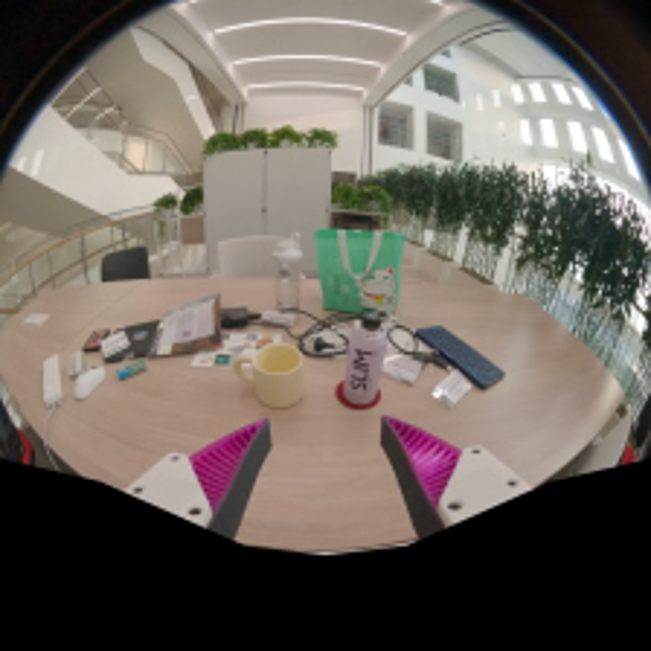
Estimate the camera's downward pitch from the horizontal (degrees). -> 29°.
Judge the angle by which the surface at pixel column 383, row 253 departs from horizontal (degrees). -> 87°.
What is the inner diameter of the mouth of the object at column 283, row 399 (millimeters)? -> 86 mm.
